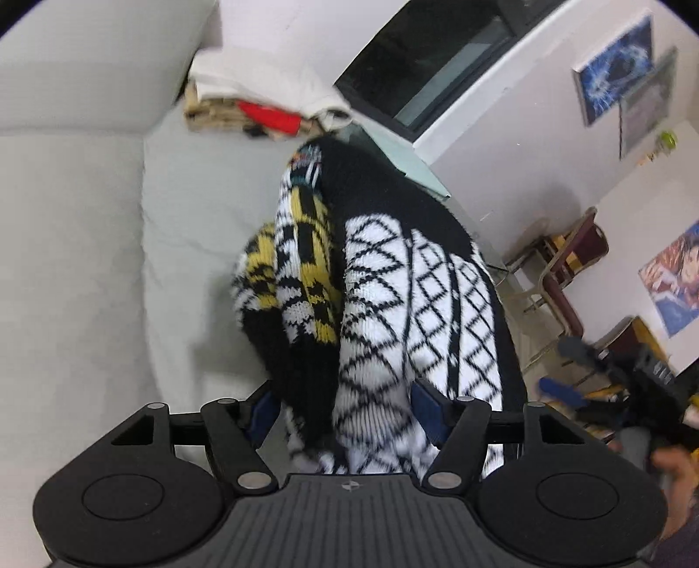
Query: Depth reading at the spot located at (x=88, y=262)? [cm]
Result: Approximately 22 centimeters.
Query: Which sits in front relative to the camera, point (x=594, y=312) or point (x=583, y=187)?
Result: Point (x=583, y=187).
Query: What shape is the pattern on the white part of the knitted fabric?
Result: Criss-cross diamonds
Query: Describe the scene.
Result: A gripper with blue-tipped fingers is over a patterned knitted garment on a pale surface, with some folded items lying beyond it. The view is tilted, and the background shows chairs, pictures on a pale wall and a dark window or screen. At the right edge, a person's hand is near another dark device.
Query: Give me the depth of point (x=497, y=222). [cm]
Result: Approximately 161 centimeters.
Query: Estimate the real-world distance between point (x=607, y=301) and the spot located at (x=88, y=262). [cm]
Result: Approximately 292 centimeters.
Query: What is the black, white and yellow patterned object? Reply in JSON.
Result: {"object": "knitted garment"}
